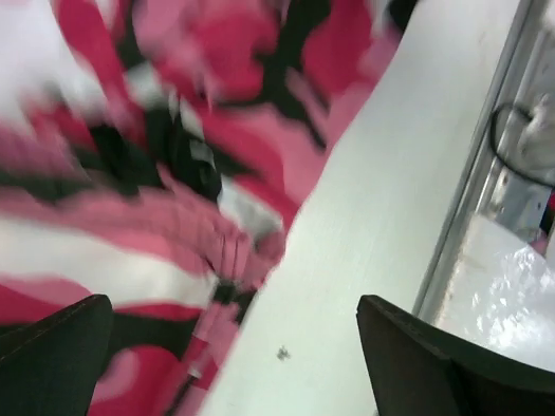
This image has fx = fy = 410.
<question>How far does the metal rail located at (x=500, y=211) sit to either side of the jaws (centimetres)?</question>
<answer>right: 26.9 centimetres</answer>
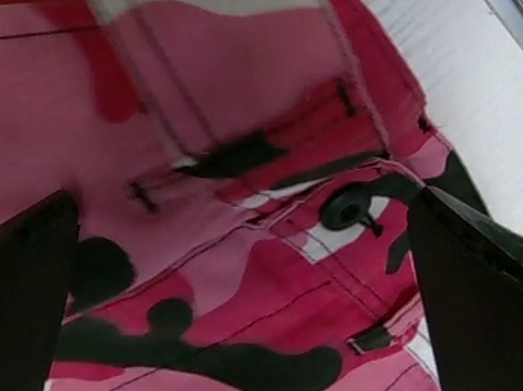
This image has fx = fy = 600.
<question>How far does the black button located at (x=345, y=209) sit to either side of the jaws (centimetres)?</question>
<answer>right: 3.7 centimetres</answer>
